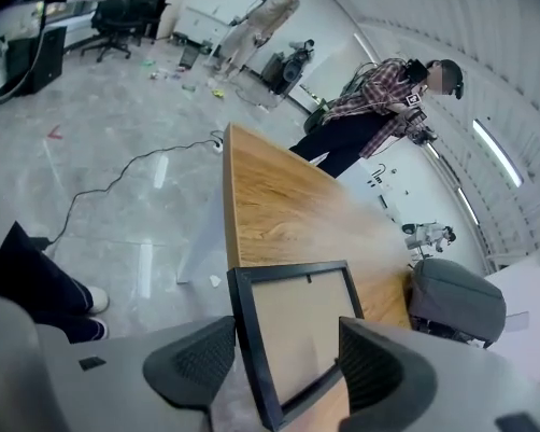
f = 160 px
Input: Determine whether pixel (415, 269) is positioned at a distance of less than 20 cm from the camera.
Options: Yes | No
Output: No
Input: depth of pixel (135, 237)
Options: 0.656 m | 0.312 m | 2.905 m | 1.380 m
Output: 0.656 m
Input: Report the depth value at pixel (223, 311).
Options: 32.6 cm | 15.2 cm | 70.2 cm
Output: 70.2 cm
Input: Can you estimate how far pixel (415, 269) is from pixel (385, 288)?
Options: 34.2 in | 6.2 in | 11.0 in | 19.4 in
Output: 6.2 in
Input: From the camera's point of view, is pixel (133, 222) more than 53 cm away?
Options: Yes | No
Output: Yes
